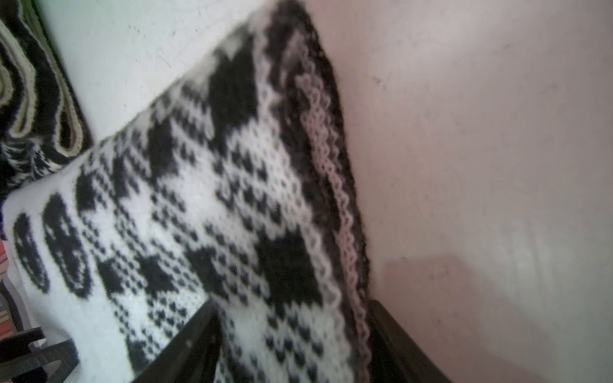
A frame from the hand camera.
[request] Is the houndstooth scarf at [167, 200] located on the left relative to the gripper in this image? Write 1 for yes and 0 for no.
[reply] 1
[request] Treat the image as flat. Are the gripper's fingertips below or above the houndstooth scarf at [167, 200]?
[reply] Below.
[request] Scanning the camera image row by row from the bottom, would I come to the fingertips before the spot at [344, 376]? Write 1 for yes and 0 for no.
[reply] 0.
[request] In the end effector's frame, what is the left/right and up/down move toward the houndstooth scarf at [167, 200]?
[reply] 48 mm left; 50 mm up.
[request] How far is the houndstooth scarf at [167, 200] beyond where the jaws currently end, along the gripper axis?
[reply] Approx. 6 mm.
